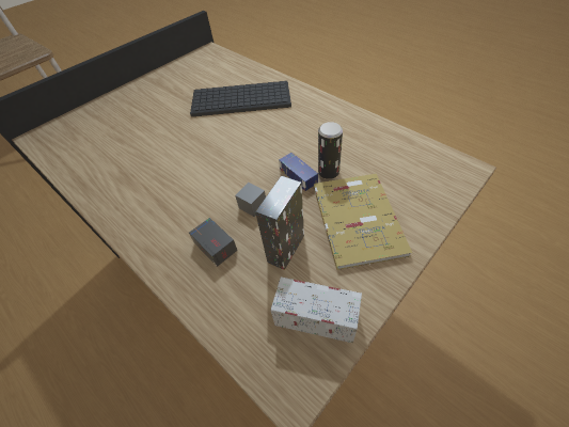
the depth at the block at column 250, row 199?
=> roughly 71.3 centimeters
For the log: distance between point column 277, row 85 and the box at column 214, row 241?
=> roughly 60.4 centimeters
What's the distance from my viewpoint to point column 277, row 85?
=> roughly 103.3 centimeters
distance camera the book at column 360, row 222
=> roughly 68.9 centimeters
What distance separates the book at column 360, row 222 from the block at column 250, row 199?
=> roughly 24.2 centimeters
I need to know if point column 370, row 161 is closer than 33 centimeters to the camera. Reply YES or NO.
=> NO
